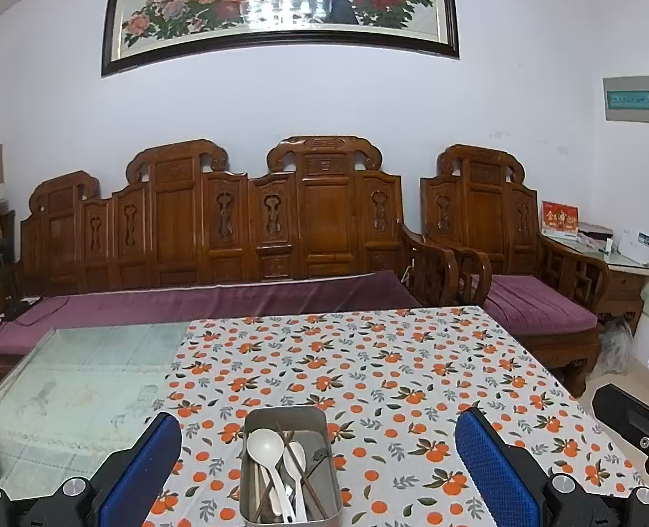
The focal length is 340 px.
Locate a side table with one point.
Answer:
(620, 267)

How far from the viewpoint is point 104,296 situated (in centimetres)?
138.9

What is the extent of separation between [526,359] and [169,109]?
1.737 metres

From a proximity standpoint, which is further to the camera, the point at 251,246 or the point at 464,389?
the point at 251,246

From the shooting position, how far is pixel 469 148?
155.5 cm

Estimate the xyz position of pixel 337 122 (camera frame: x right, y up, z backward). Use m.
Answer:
(0.063, 0.672, -1.519)

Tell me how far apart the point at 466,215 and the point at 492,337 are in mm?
952

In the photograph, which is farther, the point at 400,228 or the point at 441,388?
the point at 400,228

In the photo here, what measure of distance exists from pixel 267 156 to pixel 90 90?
1082 mm

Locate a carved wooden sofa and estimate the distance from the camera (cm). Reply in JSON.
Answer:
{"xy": [220, 228], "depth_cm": 151.4}

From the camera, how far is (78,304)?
51.27 inches

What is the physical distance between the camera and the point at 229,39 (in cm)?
135.0

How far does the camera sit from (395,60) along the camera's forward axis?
1.452 metres

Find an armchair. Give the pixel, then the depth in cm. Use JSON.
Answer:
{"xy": [514, 250], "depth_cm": 159.9}

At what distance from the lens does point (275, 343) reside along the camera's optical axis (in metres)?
0.779

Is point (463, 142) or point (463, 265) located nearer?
point (463, 265)

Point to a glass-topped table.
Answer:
(87, 379)

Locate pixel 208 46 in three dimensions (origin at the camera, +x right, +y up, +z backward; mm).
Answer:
(-542, 1082, -1348)

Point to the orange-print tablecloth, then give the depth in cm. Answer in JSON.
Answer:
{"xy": [403, 384], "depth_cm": 62.0}

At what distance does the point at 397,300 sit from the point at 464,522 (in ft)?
3.333

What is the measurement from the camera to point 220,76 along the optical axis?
1.411 metres

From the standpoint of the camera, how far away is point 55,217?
56.22 inches
